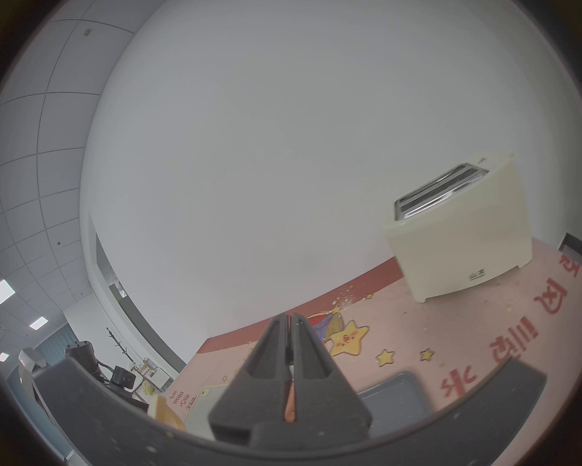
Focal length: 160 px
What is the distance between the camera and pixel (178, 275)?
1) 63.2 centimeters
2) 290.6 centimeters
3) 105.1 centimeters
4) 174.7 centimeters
1
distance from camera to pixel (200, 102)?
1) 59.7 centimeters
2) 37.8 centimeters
2
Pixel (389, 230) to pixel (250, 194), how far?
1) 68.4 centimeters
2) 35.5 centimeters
2
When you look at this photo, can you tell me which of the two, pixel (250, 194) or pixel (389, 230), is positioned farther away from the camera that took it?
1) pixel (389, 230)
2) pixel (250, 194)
2
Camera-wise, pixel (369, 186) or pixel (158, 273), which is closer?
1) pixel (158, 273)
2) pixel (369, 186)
2
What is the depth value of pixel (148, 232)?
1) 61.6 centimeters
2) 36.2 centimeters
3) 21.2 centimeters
1
